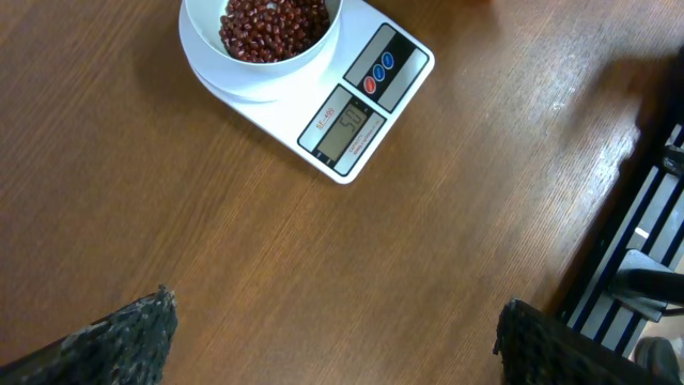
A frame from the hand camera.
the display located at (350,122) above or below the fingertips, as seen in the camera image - above
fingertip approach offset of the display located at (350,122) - 24.4 centimetres
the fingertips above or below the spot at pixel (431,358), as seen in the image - above
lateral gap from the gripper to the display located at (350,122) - right 0.7 centimetres
